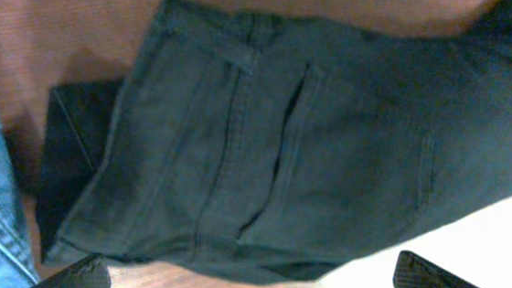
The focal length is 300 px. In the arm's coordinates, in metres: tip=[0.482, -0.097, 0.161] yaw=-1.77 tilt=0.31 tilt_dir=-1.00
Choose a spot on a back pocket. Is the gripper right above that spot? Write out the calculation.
Back pocket: pixel (354, 172)
Spot straight below the gripper: (210, 160)
Error right in the picture ≈ 0.134 m
Error up in the picture ≈ -0.019 m
Picture right, in the arm's axes = (cos(yaw), sin(yaw)) = (cos(-1.77), sin(-1.77)) = (-0.198, -0.980)
Picture up, in the arm's axes = (-sin(yaw), cos(yaw)) = (0.980, -0.198)
Move = error right × picture right + error up × picture up = 0.134 × (-0.198, -0.980) + (-0.019) × (0.980, -0.198) = (-0.045, -0.128) m
Goal = tip + move = (0.482, -0.097) + (-0.045, -0.128) = (0.437, -0.225) m
Distance to move = √((-0.045)² + (-0.128)²) = 0.136 m
Lined up (within 0.02 m)? 0.136 ≥ 0.02, so no
